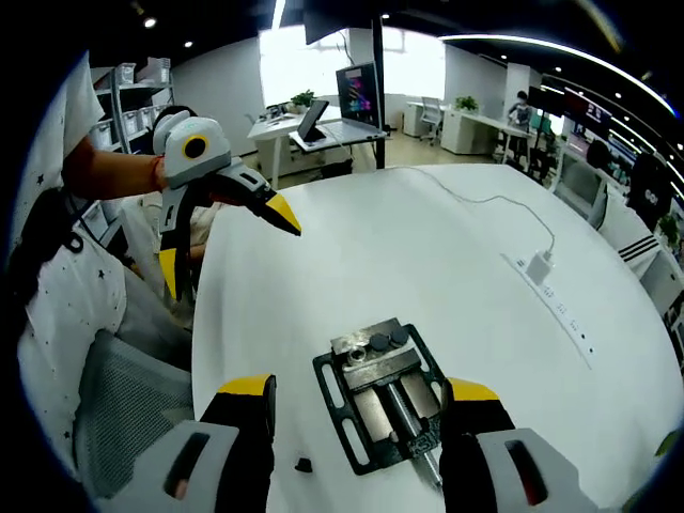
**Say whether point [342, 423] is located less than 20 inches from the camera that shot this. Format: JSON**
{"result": true}

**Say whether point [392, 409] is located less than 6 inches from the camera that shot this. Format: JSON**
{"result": false}

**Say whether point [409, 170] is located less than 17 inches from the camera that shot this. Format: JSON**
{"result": false}

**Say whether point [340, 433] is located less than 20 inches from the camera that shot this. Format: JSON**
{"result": true}

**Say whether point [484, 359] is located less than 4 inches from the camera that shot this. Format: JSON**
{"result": false}

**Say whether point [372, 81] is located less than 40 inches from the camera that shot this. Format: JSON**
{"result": true}

